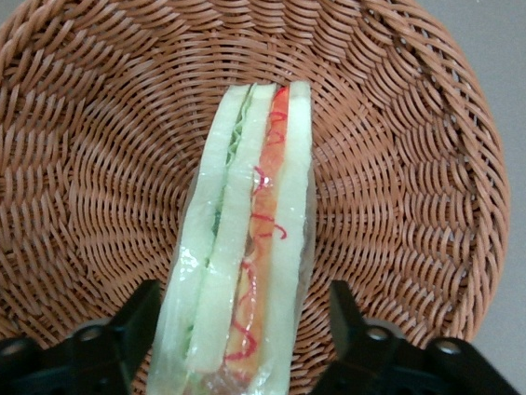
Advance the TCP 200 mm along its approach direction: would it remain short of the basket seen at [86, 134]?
no
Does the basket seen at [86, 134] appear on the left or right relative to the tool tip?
From what I can see, left.
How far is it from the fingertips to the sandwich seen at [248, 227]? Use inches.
About 1.5 in.
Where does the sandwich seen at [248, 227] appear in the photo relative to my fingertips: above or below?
The sandwich seen at [248, 227] appears above the fingertips in the photo.
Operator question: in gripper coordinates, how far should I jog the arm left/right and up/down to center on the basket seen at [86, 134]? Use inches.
It's 4.2 in to the left and 2.6 in up in the gripper's frame.
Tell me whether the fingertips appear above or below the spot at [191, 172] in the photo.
The fingertips appear below the spot at [191, 172] in the photo.
